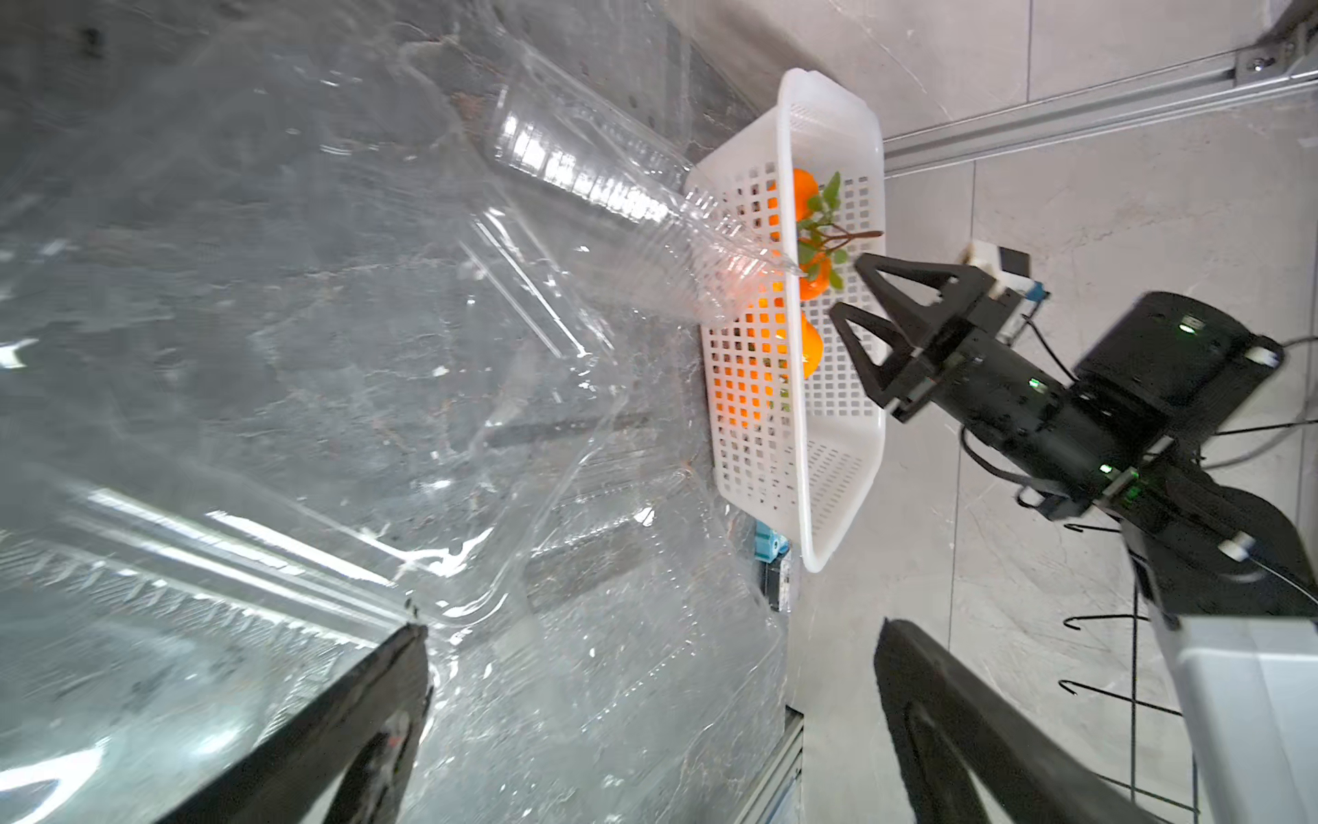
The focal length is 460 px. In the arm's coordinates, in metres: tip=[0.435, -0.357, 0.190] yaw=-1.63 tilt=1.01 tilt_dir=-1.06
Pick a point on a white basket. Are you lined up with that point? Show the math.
White basket: pixel (798, 444)
Where the gripper would land if it went straight down: (339, 524)
Offset right in the image ≈ 0.247 m
Offset up in the image ≈ 0.018 m
Image right, in the arm's axes = (cos(yaw), sin(yaw)) = (cos(-1.63), sin(-1.63)) = (-0.059, -0.998)
Image up, in the arm's axes = (-sin(yaw), cos(yaw)) = (0.998, -0.059)
Move = offset right · image right + offset up · image up = 0.247 · (-0.059, -0.998) + 0.018 · (0.998, -0.059) = (0.003, -0.248) m
Target = tip + move = (0.435, -0.357) + (0.003, -0.248) = (0.438, -0.605) m
Distance to move = √(0.003² + (-0.248)²) = 0.248 m
Lined up (within 0.02 m)? 0.248 ≥ 0.02, so no
